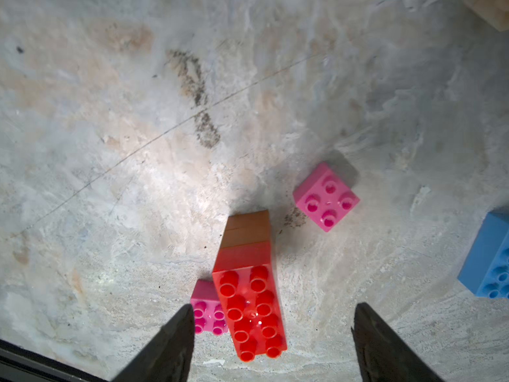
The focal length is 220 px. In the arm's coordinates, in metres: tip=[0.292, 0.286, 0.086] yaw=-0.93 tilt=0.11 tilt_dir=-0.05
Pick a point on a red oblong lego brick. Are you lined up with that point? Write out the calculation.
Red oblong lego brick: at (250, 302)
Spot straight below the gripper: (269, 277)
Error right in the picture ≈ -0.010 m
Error up in the picture ≈ -0.017 m
Picture right, in the arm's axes = (cos(yaw), sin(yaw)) = (cos(-0.93), sin(-0.93)) = (0.598, -0.802)
Picture up, in the arm's axes = (-sin(yaw), cos(yaw)) = (0.802, 0.598)
Move = error right * picture right + error up * picture up = -0.010 * (0.598, -0.802) + (-0.017) * (0.802, 0.598) = (-0.020, -0.002) m
Goal = tip + move = (0.292, 0.286) + (-0.020, -0.002) = (0.272, 0.284) m
Length of the move = sqrt((-0.020)^2 + (-0.002)^2) = 0.02010 m
Lined up (within 0.02 m)? 0.02010 >= 0.02, so no
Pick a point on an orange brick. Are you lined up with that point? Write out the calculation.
Orange brick: at (246, 228)
Spot straight below the gripper: (269, 277)
Error right in the picture ≈ -0.014 m
Error up in the picture ≈ 0.005 m
Picture right, in the arm's axes = (cos(yaw), sin(yaw)) = (cos(-0.93), sin(-0.93)) = (0.598, -0.802)
Picture up, in the arm's axes = (-sin(yaw), cos(yaw)) = (0.802, 0.598)
Move = error right * picture right + error up * picture up = -0.014 * (0.598, -0.802) + 0.005 * (0.802, 0.598) = (-0.004, 0.014) m
Goal = tip + move = (0.292, 0.286) + (-0.004, 0.014) = (0.288, 0.300) m
Length of the move = sqrt((-0.004)^2 + 0.014^2) = 0.015 m
Lined up (within 0.02 m)? 0.015 < 0.02, so yes
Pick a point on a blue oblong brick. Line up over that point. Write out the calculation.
Blue oblong brick: at (504, 255)
Spot straight below the gripper: (269, 277)
Error right in the picture ≈ 0.179 m
Error up in the picture ≈ -0.021 m (as if seen from straight overhead; perspective puts the point's pixel above the landing spot)
Picture right, in the arm's axes = (cos(yaw), sin(yaw)) = (cos(-0.93), sin(-0.93)) = (0.598, -0.802)
Picture up, in the arm's axes = (-sin(yaw), cos(yaw)) = (0.802, 0.598)
Move = error right * picture right + error up * picture up = 0.179 * (0.598, -0.802) + (-0.021) * (0.802, 0.598) = (0.090, -0.156) m
Goal = tip + move = (0.292, 0.286) + (0.090, -0.156) = (0.382, 0.130) m
Length of the move = sqrt(0.090^2 + (-0.156)^2) = 0.180 m
Lined up before moving (within 0.02 m)? 0.180 >= 0.02, so no
